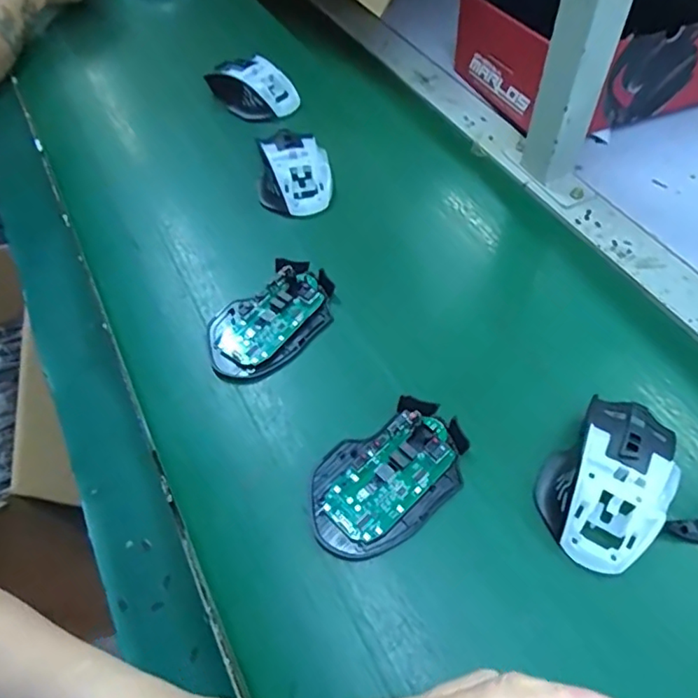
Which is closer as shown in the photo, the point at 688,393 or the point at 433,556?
the point at 433,556

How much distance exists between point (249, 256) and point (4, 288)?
0.540m

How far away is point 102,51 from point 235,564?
663 millimetres

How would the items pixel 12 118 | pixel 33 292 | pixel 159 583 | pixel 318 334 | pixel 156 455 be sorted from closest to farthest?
pixel 159 583 → pixel 156 455 → pixel 318 334 → pixel 33 292 → pixel 12 118

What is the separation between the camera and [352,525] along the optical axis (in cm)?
34.9

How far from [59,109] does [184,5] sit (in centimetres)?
26.0

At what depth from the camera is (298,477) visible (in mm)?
379

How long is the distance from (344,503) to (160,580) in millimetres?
121

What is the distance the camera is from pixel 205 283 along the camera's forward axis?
48.3 cm

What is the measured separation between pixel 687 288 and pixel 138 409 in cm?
45.1

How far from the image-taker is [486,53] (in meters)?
0.587

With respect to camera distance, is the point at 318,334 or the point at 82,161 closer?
the point at 318,334

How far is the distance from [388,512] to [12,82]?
0.683 metres

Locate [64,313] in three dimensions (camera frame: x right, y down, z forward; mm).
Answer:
(-240, -30, 474)

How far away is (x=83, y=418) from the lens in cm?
41.0

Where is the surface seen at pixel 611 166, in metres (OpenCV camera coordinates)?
(0.259, -0.179, 0.550)

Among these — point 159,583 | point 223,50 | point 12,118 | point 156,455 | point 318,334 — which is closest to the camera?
point 159,583

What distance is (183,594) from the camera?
34.1cm

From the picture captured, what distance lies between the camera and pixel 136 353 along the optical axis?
18.02 inches

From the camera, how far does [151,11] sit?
2.488 ft

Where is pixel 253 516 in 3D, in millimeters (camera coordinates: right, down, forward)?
(-63, 110, 368)

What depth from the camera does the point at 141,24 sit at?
0.750 meters

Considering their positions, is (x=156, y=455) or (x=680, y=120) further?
(x=680, y=120)
